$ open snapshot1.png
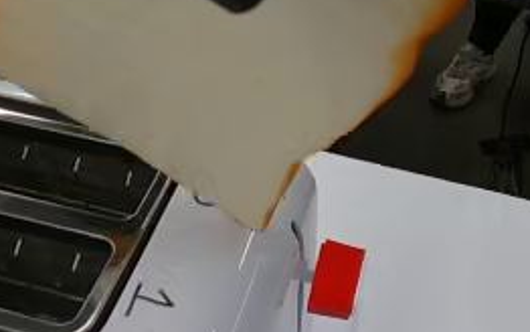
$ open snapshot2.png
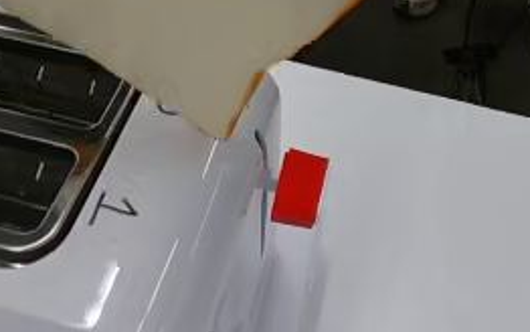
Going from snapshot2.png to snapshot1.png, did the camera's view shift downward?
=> no
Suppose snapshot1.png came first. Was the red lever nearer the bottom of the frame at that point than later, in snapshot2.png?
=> yes
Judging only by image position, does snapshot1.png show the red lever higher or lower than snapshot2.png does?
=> lower
